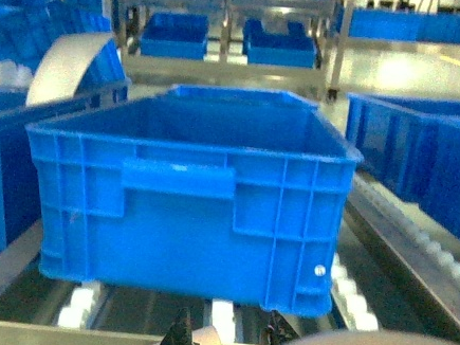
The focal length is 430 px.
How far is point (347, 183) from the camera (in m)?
0.370
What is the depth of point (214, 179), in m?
0.366
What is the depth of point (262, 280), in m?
0.428
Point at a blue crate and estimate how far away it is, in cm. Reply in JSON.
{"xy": [192, 201], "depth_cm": 40.6}
